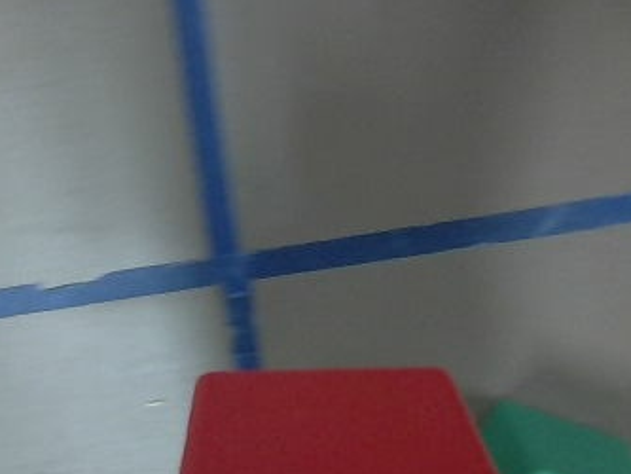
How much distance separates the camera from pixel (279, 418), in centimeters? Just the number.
15.1

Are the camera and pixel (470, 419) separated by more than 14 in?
no

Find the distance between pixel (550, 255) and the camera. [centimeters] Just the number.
29.0

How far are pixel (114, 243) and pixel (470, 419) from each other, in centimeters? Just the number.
16.4

